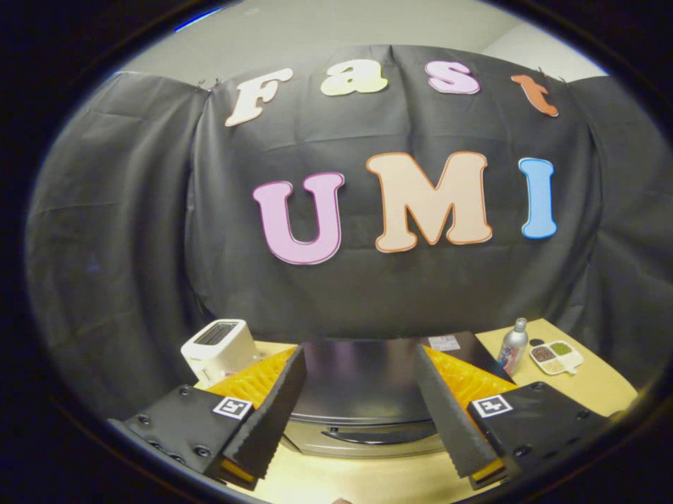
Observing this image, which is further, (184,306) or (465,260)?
(184,306)

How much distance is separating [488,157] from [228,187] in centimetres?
89.5

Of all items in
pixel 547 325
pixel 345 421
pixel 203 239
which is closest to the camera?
pixel 345 421

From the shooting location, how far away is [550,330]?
47.9 centimetres

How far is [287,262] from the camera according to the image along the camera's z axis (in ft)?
2.44

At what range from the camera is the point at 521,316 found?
0.60 meters

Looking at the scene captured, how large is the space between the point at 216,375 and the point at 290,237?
0.51 m

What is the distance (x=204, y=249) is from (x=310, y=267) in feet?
1.52

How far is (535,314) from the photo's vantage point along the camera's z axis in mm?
583

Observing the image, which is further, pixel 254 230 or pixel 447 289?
pixel 254 230

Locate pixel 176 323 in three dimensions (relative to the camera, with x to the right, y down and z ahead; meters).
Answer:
(-0.698, 0.329, 0.757)

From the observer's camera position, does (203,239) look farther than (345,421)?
Yes

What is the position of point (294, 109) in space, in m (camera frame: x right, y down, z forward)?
(-0.171, -0.588, 0.667)

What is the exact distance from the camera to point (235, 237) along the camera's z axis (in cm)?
77.5

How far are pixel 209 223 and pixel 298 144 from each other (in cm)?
46.8

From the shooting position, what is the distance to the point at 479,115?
526 mm

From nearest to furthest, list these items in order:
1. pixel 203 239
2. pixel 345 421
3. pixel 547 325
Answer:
pixel 345 421, pixel 547 325, pixel 203 239

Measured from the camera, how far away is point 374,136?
617mm

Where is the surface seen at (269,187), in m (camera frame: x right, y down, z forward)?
(-0.227, -0.246, 0.717)

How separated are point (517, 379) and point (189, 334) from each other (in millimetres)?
1210

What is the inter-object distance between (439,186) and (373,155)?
22.2cm

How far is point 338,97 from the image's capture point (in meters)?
0.63

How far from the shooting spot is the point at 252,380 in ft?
0.31
